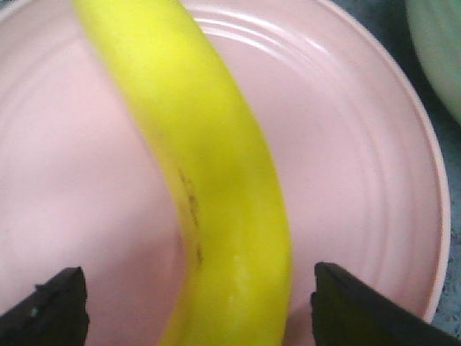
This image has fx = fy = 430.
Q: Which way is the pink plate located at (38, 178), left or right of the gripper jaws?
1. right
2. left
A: 2. left
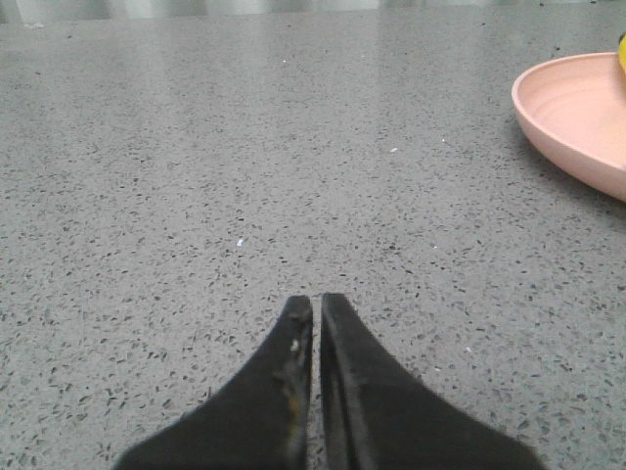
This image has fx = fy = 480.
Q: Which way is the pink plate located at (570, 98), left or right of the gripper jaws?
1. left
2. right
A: 2. right
